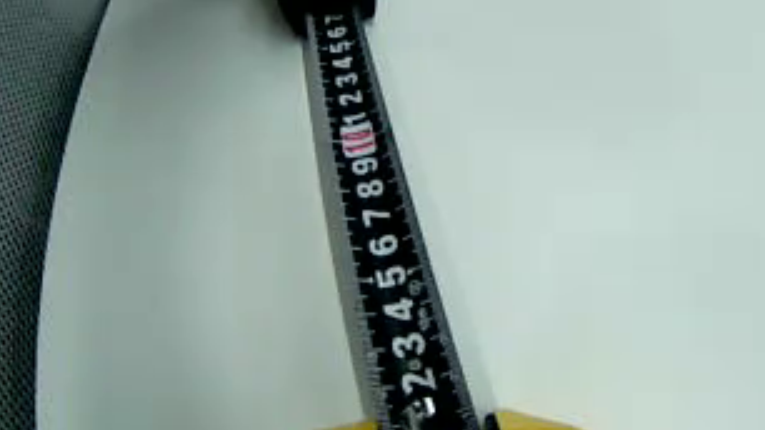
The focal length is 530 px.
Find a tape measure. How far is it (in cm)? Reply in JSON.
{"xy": [408, 363], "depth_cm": 12.2}
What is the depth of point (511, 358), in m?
0.137
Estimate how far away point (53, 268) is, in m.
0.164
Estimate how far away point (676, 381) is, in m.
0.128
